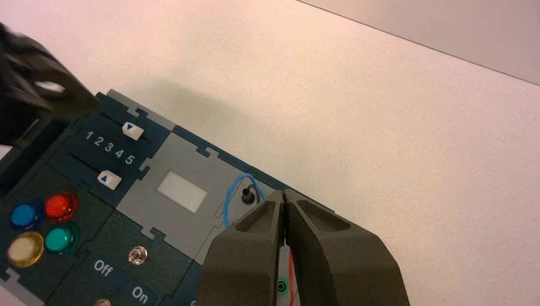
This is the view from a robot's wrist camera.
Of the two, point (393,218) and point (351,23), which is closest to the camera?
point (393,218)
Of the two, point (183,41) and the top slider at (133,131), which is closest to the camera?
top slider at (133,131)
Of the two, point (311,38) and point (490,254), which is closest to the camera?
point (490,254)
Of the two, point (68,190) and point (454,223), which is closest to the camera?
point (68,190)
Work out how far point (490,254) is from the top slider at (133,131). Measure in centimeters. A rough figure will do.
45
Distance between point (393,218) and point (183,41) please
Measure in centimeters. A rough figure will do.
42
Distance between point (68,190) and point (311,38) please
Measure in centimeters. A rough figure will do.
40
